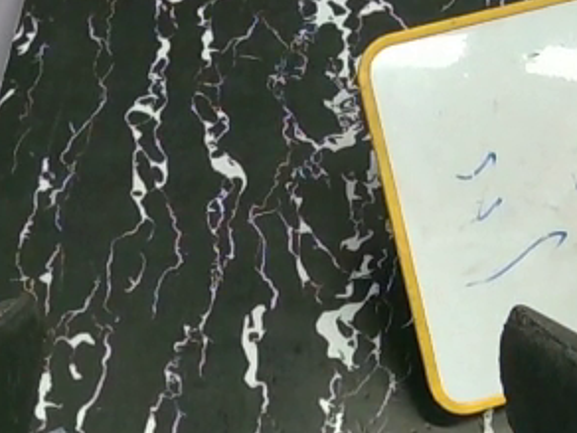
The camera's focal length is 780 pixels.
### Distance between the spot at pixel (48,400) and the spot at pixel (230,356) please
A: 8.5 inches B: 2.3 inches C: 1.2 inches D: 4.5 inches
D: 4.5 inches

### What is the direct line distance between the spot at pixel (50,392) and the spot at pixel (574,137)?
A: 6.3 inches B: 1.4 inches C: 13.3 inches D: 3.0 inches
C: 13.3 inches

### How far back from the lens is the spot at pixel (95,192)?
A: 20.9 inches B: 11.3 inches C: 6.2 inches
A: 20.9 inches

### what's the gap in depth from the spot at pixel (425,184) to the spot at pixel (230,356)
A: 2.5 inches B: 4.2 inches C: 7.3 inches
A: 2.5 inches

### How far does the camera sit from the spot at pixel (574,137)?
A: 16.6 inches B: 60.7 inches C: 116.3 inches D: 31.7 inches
A: 16.6 inches

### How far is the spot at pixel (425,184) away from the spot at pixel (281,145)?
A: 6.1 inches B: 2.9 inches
A: 6.1 inches

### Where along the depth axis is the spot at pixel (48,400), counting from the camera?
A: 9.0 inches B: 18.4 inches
B: 18.4 inches

